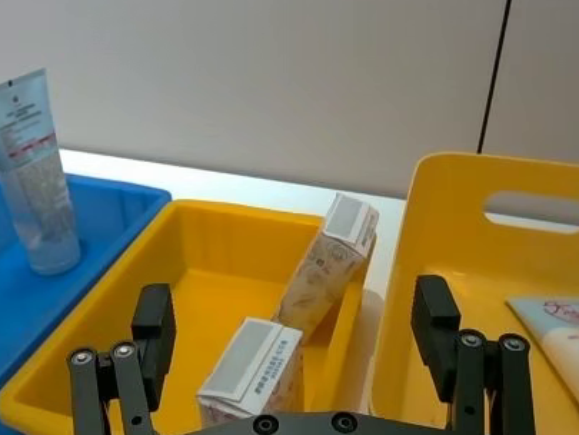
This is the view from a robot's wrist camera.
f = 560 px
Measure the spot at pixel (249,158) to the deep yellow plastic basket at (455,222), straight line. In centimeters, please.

25.3cm or so.

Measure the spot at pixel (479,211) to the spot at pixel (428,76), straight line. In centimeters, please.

13.5cm or so.

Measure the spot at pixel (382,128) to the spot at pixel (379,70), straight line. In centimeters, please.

5.9cm or so.

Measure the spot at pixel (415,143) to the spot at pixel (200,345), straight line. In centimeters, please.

29.1cm or so.

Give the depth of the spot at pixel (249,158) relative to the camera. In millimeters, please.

Its depth is about 635mm.

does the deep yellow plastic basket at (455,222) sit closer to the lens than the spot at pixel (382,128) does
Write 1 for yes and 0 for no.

1

